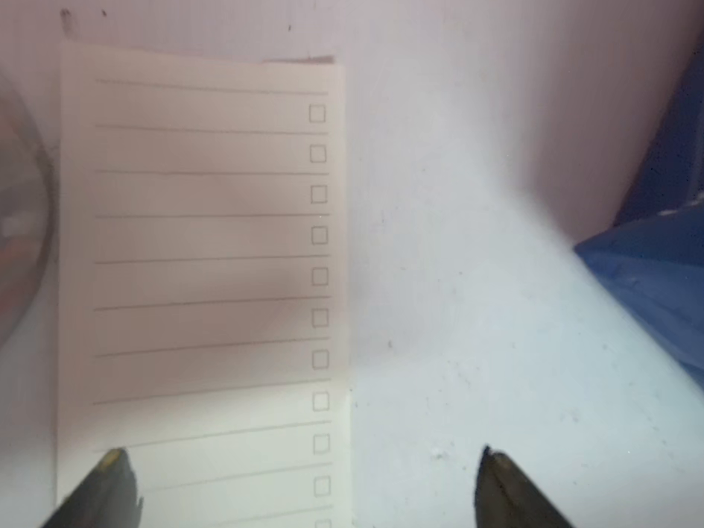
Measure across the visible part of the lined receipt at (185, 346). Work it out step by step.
Real size: about 7.1 cm
Edge pixels: (58, 346), (349, 346)
Size in pixels = 349 - 58 = 291 px
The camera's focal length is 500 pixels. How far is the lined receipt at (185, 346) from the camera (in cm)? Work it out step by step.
Distance = focal length * real size / size in pixels = 500 * 7.1 / 291 = 12.2 cm
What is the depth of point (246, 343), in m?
0.126
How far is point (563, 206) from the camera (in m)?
0.155
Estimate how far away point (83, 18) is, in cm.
12.0
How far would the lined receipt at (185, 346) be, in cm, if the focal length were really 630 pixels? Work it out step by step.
Distance = focal length * real size / size in pixels = 630 * 7.1 / 291 = 15.4 cm
